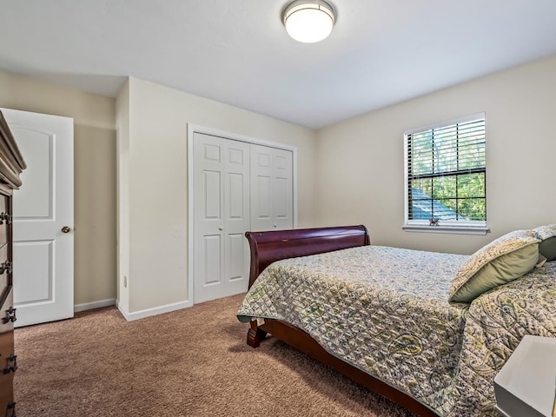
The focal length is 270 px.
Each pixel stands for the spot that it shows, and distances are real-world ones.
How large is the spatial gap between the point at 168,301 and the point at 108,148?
1855 mm

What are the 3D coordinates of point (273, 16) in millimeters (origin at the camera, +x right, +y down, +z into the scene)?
(-33, -1322, 1873)

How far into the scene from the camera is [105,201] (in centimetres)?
308

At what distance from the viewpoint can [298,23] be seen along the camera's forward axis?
182 centimetres

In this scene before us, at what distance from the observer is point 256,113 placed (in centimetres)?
370

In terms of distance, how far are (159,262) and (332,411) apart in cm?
214

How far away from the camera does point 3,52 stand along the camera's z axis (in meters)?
2.24

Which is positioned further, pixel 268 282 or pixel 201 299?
pixel 201 299

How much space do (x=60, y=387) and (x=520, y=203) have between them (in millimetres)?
3805

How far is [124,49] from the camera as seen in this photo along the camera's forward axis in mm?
2223

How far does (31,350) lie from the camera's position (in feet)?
6.66

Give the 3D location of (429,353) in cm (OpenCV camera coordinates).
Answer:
(63, 61, 114)

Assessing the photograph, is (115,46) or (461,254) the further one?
(461,254)

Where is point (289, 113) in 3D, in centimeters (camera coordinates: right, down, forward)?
(16, -130, 372)

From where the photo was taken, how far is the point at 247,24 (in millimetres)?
1950

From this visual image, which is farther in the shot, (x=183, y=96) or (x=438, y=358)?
(x=183, y=96)

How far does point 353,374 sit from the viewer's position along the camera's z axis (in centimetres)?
146

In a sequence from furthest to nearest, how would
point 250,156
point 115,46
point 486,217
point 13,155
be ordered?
point 250,156, point 486,217, point 115,46, point 13,155

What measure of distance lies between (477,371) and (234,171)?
3.02 meters

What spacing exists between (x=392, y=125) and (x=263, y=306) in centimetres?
280

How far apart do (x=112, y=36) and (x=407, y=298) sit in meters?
2.67

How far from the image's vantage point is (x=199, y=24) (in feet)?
6.38

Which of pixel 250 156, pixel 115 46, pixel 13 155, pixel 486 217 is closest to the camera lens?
pixel 13 155
